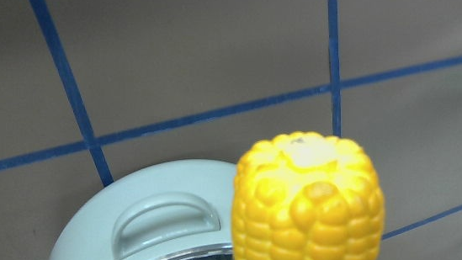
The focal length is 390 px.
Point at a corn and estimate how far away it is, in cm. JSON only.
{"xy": [309, 213], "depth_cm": 10.2}
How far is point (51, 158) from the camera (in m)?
0.341
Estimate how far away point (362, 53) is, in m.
0.392
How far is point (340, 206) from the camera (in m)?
0.102
